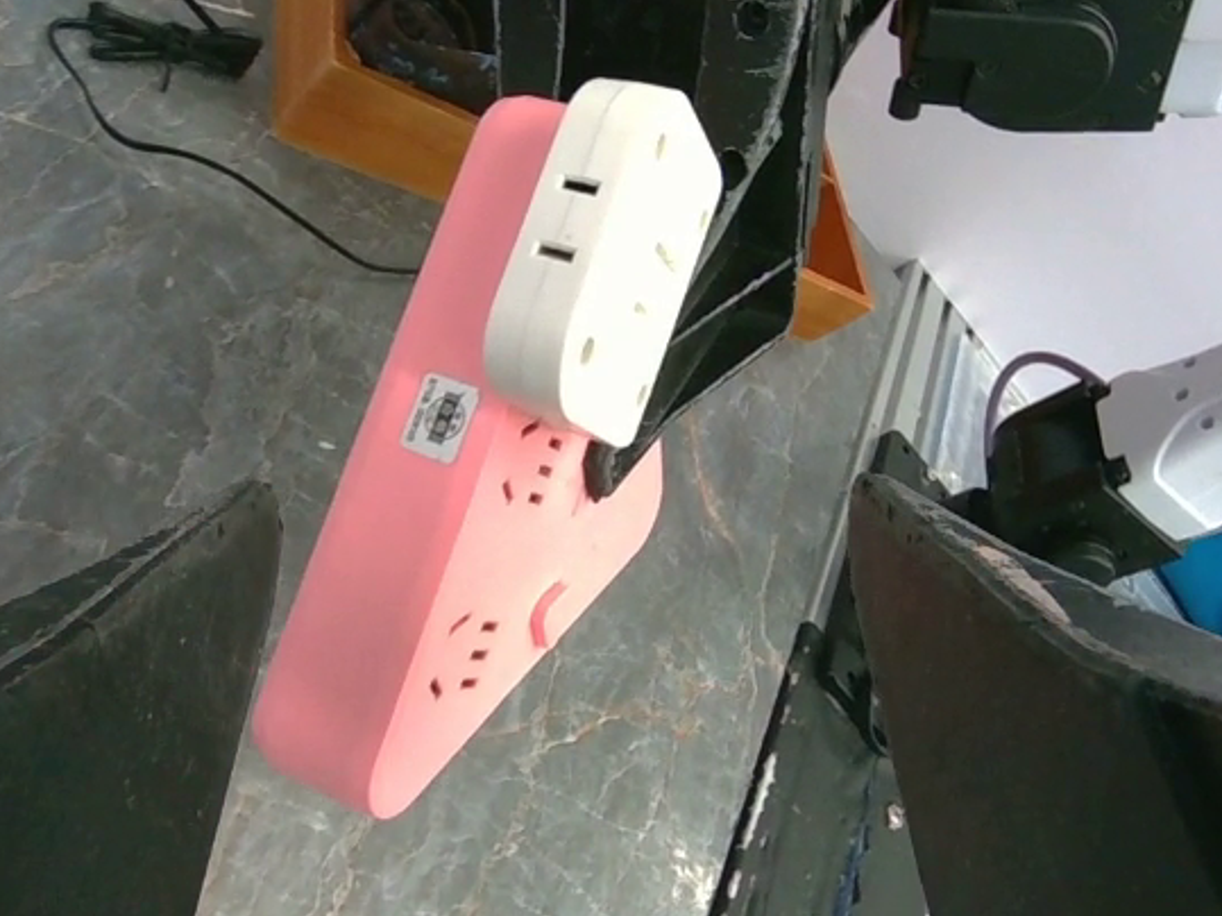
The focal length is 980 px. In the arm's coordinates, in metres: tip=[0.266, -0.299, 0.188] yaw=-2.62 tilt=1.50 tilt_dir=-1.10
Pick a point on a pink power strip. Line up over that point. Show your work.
Pink power strip: at (468, 556)
Where the gripper would land: (376, 609)
Offset right in the image ≈ 0.013 m
Offset up in the image ≈ 0.011 m
Image right, in the arm's axes = (cos(yaw), sin(yaw)) = (cos(-2.62), sin(-2.62)) = (-0.867, -0.498)
Image up, in the arm's axes = (-sin(yaw), cos(yaw)) = (0.498, -0.867)
Move = offset right · image right + offset up · image up = 0.013 · (-0.867, -0.498) + 0.011 · (0.498, -0.867) = (-0.006, -0.016) m
Target = tip + move = (0.266, -0.299) + (-0.006, -0.016) = (0.260, -0.315) m
Distance to move = √((-0.006)² + (-0.016)²) = 0.017 m
Lined up before the move (within 0.02 m)? 0.017 < 0.02, so yes
